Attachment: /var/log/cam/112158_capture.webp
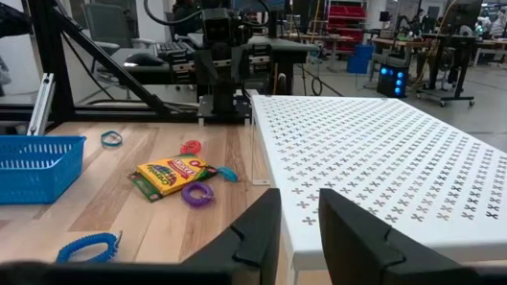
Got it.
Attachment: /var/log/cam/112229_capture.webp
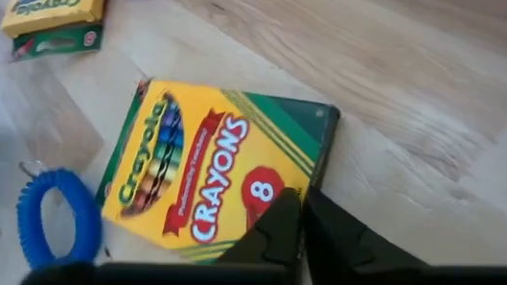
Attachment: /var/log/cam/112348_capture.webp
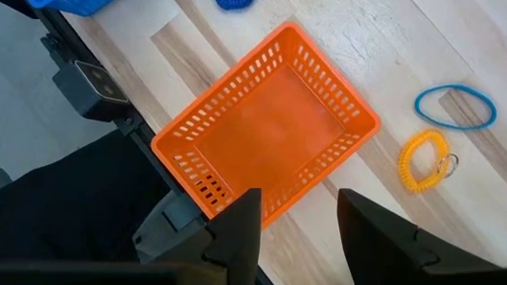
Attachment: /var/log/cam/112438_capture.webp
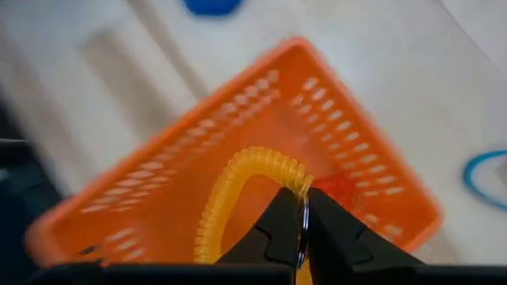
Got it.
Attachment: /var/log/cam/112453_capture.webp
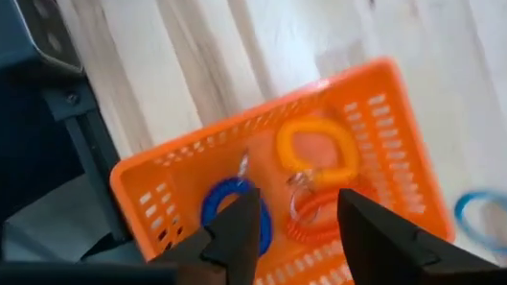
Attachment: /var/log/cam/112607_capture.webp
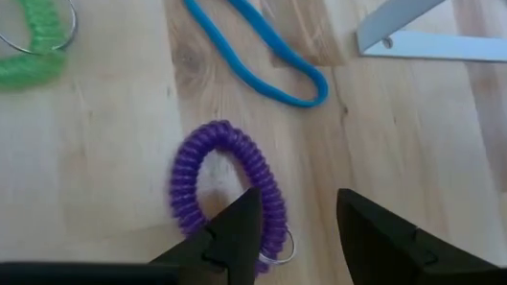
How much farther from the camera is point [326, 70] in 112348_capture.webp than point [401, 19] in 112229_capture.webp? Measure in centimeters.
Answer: 13.4 cm
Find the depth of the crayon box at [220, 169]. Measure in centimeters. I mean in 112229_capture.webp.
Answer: 11.9 cm
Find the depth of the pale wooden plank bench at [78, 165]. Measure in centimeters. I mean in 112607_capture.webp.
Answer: 11.5 cm
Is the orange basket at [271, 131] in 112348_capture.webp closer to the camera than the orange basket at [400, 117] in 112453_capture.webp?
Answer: no
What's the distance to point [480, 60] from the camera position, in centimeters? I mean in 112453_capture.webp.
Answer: 23.4 cm
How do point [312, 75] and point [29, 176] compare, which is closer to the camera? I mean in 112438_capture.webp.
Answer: point [312, 75]
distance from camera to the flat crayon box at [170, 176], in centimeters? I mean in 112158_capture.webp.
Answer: 46.6 cm
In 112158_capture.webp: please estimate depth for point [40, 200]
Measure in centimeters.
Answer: 41.4 cm
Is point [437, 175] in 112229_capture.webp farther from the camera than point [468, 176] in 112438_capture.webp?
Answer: no
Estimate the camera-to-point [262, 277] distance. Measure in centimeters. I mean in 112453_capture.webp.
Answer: 20.3 cm
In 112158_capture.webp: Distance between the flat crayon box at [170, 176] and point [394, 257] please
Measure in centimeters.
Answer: 43.5 cm
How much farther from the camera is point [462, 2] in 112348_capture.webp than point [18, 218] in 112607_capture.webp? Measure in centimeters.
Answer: 17.8 cm
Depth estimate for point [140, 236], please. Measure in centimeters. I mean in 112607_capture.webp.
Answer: 11.8 cm
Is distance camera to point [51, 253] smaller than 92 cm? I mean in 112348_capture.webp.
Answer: yes
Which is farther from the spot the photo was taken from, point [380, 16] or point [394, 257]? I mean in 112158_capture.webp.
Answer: point [380, 16]
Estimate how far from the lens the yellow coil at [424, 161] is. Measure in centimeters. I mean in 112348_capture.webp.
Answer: 28.5 cm
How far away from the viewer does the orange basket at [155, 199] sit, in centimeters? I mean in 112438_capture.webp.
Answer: 19.6 cm
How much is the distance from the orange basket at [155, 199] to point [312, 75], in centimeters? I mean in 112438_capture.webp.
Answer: 11.9 cm
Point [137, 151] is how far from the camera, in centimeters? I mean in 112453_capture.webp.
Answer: 20.0 cm
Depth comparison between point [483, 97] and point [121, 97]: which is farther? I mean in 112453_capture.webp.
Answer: point [483, 97]
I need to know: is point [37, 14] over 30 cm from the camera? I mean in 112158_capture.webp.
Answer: yes
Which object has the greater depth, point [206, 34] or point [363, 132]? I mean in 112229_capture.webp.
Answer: point [206, 34]
